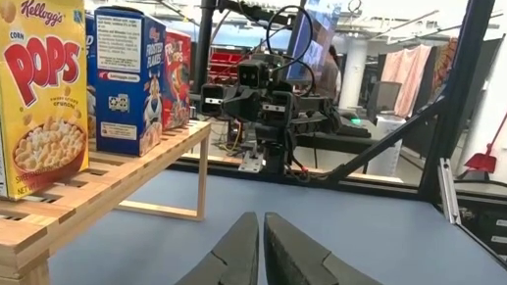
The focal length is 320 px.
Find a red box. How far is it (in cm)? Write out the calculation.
Pixel: (176, 102)
Edge pixels: (175, 127), (177, 32)
Size in pixels = √((177 - 175)² + (127 - 32)²) = 95 px
Physical size ≈ 11.2 cm
Distance = focal length · physical size / size in pixels = 320 · 11.2 / 95 = 37.7 cm
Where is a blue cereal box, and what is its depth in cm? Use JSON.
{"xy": [129, 34], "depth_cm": 25.3}
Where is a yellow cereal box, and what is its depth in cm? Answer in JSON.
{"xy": [6, 35], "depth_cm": 15.4}
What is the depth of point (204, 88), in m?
0.63
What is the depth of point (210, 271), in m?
0.07
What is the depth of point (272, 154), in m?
0.75
